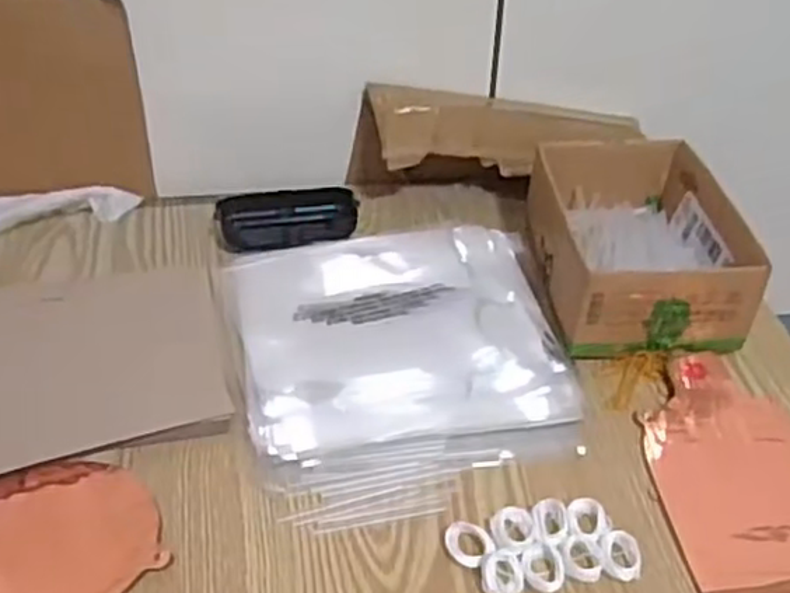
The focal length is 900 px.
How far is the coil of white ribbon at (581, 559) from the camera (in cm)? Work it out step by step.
Edge pixels: (581, 535), (581, 583)
Actual size ≈ 2.7 cm
Size in the image = 583 - 535 = 48 px
Distance = focal length * actual size / size in the image = 900 * 2.7 / 48 = 50.6 cm
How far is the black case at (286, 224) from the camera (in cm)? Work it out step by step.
Edge pixels: (216, 227), (358, 212)
Actual size ≈ 11.3 cm
Size in the image = sqrt((358 - 216)^2 + (227 - 212)^2) = 143 px
Distance = focal length * actual size / size in the image = 900 * 11.3 / 143 = 71.1 cm
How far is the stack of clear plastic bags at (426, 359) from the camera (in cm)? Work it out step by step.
Edge pixels: (243, 411), (568, 356)
Actual size ≈ 22.5 cm
Size in the image = sqrt((568 - 243)^2 + (411 - 356)^2) = 330 px
Distance = focal length * actual size / size in the image = 900 * 22.5 / 330 = 61.4 cm
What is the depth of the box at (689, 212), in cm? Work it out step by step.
Edge pixels: (529, 249), (764, 249)
Actual size ≈ 17.1 cm
Size in the image = 764 - 529 = 235 px
Distance = focal length * actual size / size in the image = 900 * 17.1 / 235 = 65.5 cm
